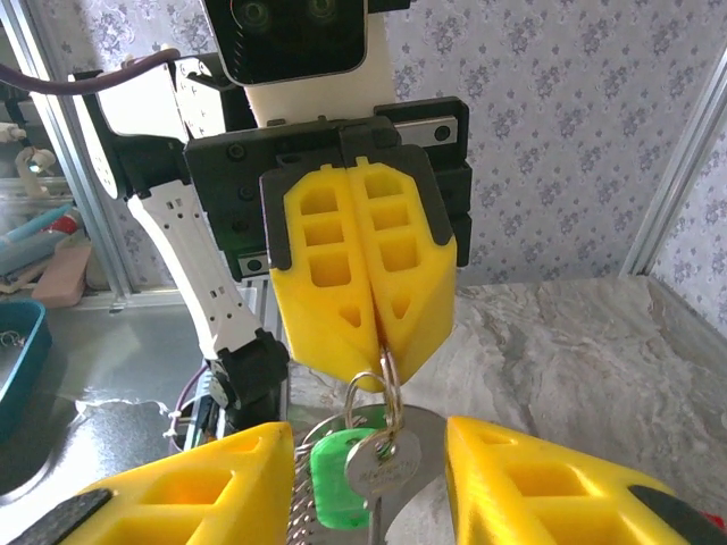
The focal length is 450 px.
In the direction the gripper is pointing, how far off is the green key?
0.6 cm
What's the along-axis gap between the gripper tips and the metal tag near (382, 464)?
0.6 cm
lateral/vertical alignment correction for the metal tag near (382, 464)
Right by 0.3 cm / down by 1.4 cm
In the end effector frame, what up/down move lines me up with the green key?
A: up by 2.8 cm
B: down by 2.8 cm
B: down by 2.8 cm
